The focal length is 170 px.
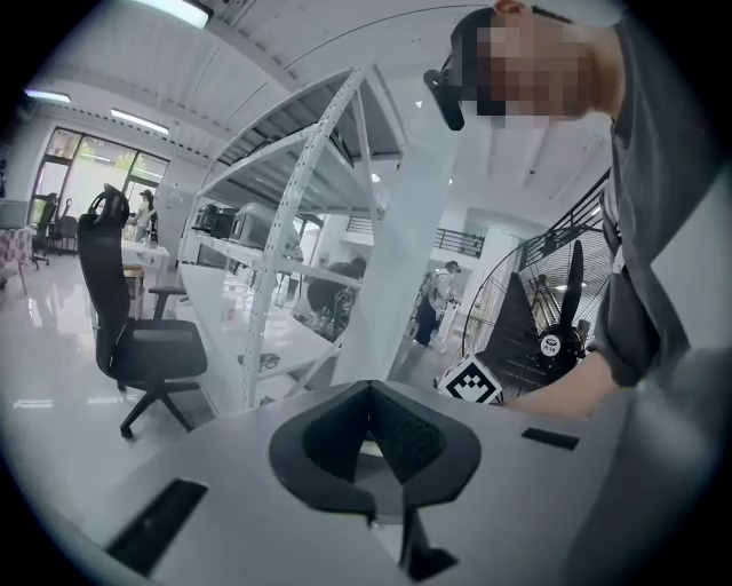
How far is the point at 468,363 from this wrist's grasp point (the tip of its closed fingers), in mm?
172

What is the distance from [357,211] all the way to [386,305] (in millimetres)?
629

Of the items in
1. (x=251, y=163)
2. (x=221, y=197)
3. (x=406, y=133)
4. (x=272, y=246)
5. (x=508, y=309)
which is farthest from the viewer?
(x=508, y=309)

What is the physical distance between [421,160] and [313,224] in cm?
609.5

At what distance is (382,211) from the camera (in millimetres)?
870

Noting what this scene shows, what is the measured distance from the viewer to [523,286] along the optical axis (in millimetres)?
3742

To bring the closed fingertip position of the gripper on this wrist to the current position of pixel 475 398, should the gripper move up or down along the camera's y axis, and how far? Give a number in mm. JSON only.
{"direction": "down", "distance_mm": 90}

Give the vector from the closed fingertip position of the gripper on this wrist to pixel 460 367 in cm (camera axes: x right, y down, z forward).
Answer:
(12.2, 5.1, 10.1)

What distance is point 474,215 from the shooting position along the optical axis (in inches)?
203.29

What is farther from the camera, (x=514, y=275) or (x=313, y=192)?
(x=514, y=275)

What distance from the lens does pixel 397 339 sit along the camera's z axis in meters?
0.837

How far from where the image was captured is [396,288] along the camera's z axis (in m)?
0.741

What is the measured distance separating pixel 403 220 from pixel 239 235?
85.7 centimetres

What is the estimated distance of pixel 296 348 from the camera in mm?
838

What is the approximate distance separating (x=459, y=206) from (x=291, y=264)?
641.1 centimetres

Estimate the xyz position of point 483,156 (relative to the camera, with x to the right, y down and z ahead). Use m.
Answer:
(3.751, -4.383, 4.040)

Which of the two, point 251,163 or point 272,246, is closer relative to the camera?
point 272,246

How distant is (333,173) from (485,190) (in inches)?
257.91

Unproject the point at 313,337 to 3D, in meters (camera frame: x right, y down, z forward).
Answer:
(-0.331, 0.282, 1.055)

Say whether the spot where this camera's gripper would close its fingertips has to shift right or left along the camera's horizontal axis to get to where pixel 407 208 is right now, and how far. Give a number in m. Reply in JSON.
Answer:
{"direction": "right", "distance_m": 0.182}

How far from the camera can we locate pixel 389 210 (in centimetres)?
76.7

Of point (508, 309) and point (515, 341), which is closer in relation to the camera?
point (515, 341)

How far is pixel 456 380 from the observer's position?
20.4 centimetres

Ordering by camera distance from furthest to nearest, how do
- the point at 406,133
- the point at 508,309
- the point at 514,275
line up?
1. the point at 514,275
2. the point at 508,309
3. the point at 406,133

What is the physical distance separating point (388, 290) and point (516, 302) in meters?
4.438

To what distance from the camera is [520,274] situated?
410.4cm

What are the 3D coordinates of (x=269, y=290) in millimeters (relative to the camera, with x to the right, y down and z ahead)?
(-260, -7, 429)
